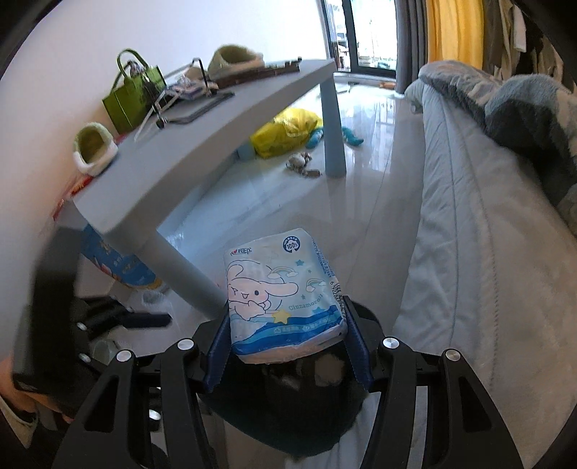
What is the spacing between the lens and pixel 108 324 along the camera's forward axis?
0.141 meters

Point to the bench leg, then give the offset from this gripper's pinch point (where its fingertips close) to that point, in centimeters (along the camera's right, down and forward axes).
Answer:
(180, 271), offset (-16.3, 0.5, 17.8)

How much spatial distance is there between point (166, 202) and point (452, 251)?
333 mm

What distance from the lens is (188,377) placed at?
0.199ft

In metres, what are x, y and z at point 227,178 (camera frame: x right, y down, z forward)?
(-0.277, -0.298, 0.963)

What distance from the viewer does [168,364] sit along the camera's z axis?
6.2 centimetres

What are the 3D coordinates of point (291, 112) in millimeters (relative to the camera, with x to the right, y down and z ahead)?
(20, -654, 968)

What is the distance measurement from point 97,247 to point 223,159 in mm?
525

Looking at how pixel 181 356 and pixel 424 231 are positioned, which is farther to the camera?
pixel 424 231

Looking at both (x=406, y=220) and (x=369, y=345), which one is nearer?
(x=369, y=345)

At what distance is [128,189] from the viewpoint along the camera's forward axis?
230 millimetres

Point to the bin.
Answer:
(289, 429)

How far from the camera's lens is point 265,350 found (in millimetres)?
86

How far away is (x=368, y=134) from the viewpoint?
3.244 feet

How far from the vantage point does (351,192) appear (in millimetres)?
773

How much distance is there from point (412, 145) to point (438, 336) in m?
1.048

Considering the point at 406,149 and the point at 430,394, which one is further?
the point at 406,149

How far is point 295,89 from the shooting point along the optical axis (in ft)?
1.209

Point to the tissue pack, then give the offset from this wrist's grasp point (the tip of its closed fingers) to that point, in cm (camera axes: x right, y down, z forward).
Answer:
[281,296], offset (-0.4, -1.0, -2.1)

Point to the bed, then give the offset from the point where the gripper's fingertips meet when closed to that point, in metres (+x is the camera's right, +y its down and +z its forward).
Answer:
[469,253], offset (0.169, -0.028, 0.027)

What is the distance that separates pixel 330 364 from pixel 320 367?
2.5cm
